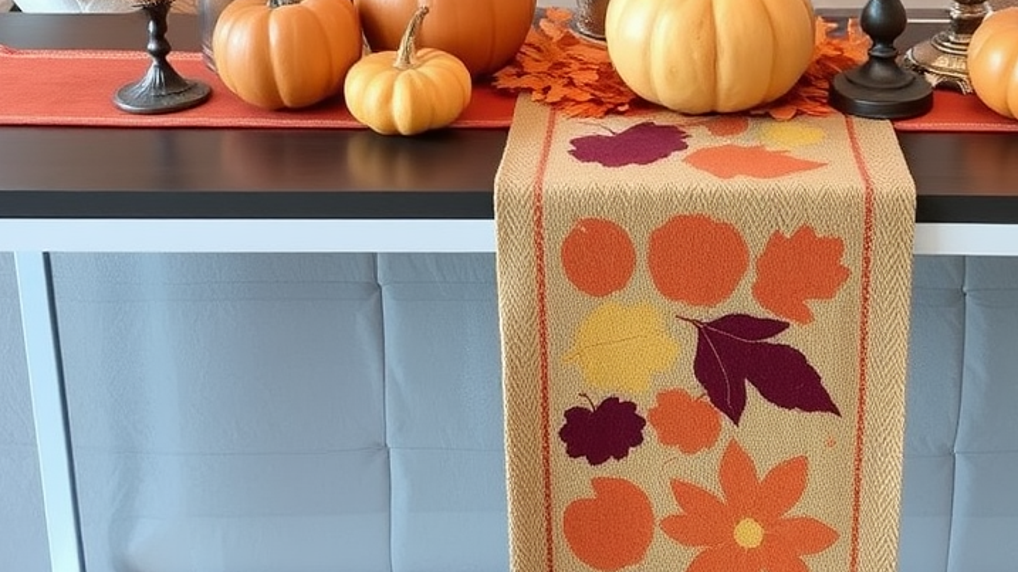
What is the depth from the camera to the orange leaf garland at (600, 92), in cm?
167.6
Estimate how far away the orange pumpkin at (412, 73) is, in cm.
152.0
